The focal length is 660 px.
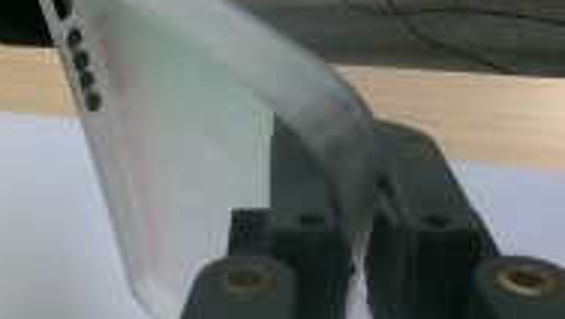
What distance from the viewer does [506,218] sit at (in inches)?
13.86

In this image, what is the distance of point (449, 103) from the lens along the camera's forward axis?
448 mm

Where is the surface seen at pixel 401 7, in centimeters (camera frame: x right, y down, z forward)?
(30.6, -39.1, 166.5)

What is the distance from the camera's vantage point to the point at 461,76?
46.3 cm

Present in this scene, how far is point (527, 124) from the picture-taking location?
42.2 cm

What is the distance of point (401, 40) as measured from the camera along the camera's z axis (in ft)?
5.17

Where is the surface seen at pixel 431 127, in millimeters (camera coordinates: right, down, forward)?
(100, -21, 436)

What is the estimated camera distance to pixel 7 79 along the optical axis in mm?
572

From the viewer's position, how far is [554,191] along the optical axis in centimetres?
35.7

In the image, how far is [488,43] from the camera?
1509mm

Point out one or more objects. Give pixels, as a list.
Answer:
- phone case (178,136)
